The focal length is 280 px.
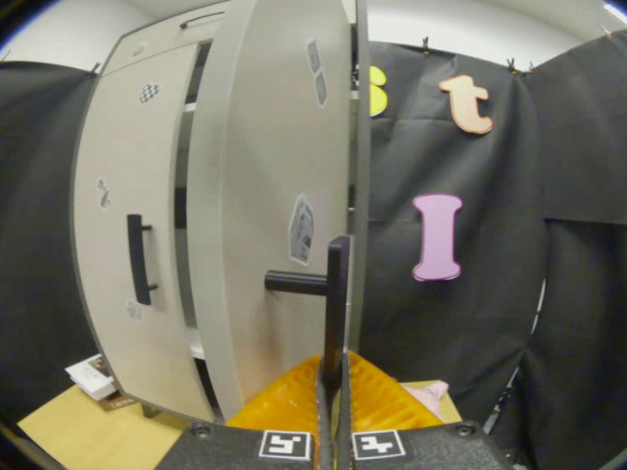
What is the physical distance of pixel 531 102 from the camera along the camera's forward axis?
2.182 feet

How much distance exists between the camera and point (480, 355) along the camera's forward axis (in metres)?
0.767

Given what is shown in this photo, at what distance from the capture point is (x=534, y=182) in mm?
710

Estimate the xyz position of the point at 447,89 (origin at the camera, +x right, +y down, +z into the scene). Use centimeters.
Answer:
(44.0, -57.1, 73.1)

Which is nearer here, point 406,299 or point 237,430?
point 237,430

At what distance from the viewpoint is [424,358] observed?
80.0 cm

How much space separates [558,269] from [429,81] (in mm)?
851

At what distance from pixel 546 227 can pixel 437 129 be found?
0.544 meters

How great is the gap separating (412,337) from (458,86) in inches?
38.78

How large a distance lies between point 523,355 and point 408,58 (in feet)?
4.408

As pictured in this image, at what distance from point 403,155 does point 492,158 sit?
296 millimetres

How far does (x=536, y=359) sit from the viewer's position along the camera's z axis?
694mm

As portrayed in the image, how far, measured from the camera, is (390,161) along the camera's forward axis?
783 millimetres

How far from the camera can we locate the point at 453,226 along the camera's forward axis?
0.755m

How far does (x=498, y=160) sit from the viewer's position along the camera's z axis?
70.6 centimetres

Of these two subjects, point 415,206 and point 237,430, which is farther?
point 415,206

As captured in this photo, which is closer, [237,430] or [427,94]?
[237,430]

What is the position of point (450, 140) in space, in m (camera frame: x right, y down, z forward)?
(0.426, -0.345, 0.746)

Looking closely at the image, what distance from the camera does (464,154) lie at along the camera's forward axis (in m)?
0.739

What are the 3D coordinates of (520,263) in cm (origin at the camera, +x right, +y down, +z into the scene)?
(68.9, 10.0, 72.7)

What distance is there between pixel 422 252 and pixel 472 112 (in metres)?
0.573
